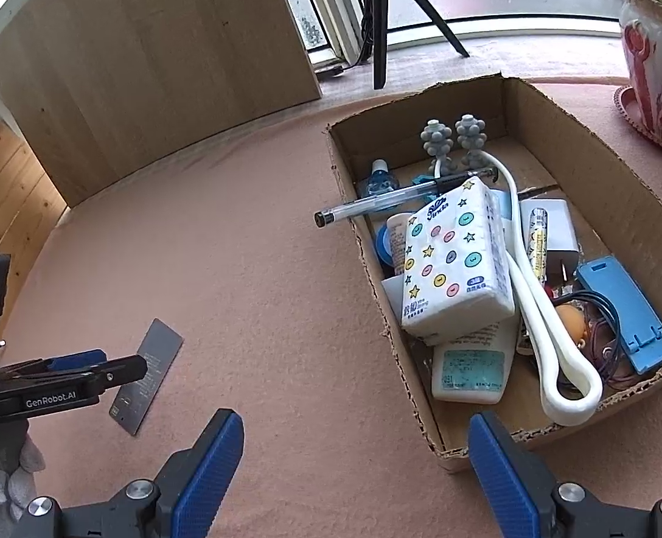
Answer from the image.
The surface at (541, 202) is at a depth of 22.3 centimeters.
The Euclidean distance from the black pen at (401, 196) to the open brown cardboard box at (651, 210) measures 15.6 centimeters.
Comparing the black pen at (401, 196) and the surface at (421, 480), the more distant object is the black pen at (401, 196).
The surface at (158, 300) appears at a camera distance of 33.8 centimeters.
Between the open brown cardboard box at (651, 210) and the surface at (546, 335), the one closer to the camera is the surface at (546, 335).
